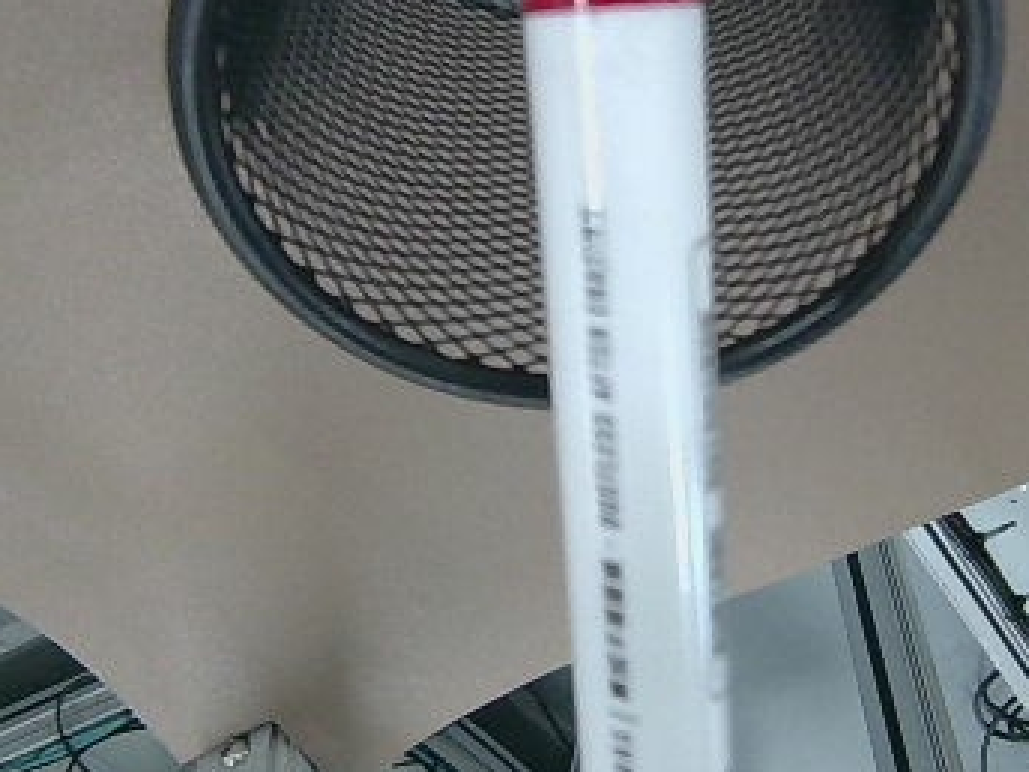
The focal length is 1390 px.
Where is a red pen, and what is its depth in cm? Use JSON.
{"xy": [635, 459], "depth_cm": 10.9}
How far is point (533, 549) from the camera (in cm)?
36.5
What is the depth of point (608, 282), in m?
0.10
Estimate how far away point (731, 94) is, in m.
0.22
